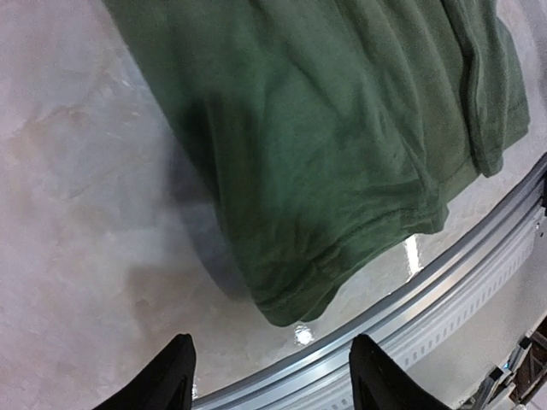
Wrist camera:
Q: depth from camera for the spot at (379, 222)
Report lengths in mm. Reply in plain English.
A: The depth is 166 millimetres.
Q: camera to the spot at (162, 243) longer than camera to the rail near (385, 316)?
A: No
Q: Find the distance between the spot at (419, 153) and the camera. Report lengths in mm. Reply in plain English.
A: Its depth is about 159 millimetres.
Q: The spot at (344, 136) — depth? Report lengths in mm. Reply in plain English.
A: It's about 144 millimetres away.
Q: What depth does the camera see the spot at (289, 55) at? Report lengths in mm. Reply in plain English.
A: Around 120 millimetres.
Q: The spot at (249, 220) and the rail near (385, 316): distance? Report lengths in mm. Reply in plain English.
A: Straight line: 154 millimetres.
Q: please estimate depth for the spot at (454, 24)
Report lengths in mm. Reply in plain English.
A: 141 millimetres, roughly.
